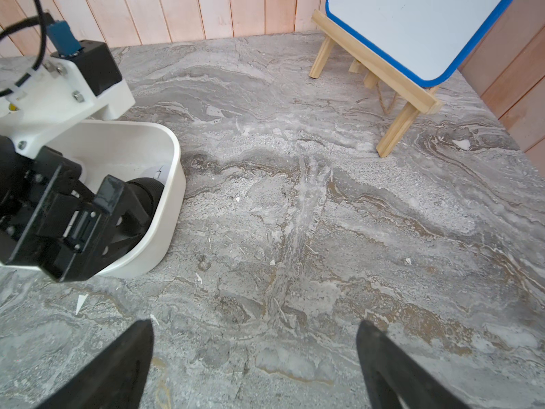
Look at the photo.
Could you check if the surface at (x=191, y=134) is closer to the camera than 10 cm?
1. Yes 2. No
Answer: 2. No
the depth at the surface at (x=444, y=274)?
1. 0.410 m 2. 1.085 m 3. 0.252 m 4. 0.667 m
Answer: 3. 0.252 m
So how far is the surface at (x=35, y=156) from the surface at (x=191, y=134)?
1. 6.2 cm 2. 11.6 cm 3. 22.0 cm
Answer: 3. 22.0 cm
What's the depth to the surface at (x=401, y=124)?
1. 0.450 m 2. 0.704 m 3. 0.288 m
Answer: 3. 0.288 m
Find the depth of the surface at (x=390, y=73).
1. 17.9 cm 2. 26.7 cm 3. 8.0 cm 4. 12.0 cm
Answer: 2. 26.7 cm
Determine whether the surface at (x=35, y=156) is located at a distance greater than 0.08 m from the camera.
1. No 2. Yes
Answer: 2. Yes
